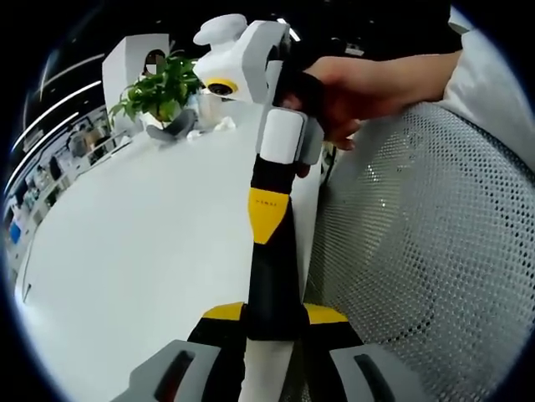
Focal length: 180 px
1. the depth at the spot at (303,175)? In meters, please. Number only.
0.14
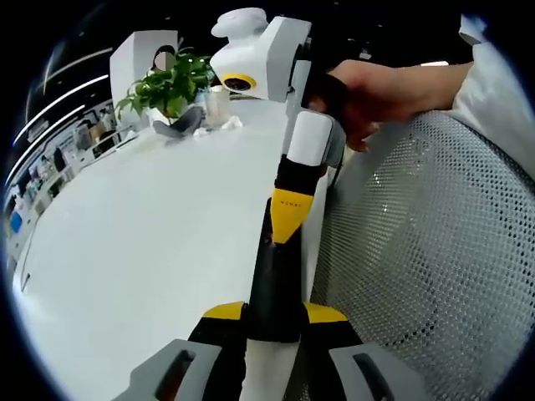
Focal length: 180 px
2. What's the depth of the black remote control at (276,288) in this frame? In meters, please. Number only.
0.13
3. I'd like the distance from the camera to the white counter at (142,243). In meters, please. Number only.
0.17
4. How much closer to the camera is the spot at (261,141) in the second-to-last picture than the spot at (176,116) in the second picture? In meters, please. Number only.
0.37
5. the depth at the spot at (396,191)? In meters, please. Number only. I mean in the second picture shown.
0.13
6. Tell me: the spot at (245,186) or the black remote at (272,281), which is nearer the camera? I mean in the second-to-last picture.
black remote at (272,281)
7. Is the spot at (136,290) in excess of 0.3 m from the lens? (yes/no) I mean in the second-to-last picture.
No
